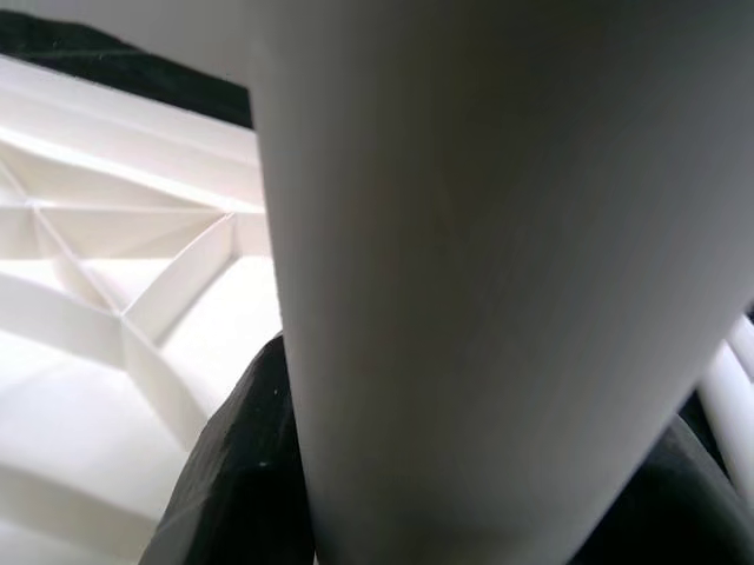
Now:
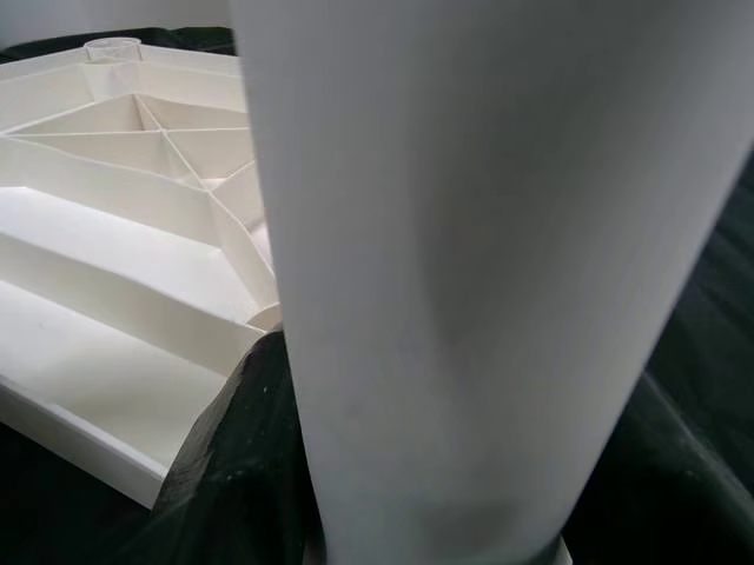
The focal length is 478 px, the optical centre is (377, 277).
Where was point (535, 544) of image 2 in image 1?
out of view
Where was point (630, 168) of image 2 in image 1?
out of view
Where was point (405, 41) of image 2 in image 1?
out of view
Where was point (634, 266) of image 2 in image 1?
out of view
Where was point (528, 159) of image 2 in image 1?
out of view
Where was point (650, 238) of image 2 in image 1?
out of view
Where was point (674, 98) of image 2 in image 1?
out of view
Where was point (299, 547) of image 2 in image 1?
on the gripper
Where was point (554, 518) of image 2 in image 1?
out of view
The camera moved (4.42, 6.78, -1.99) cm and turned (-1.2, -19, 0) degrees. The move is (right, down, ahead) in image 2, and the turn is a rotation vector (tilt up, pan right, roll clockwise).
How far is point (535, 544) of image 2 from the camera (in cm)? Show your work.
Same point in image 1: out of view, so can't triangulate
Depth by eye ≈ 6.0 cm
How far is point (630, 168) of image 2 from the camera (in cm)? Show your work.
Same point in image 1: out of view, so can't triangulate
Depth by eye ≈ 4.7 cm
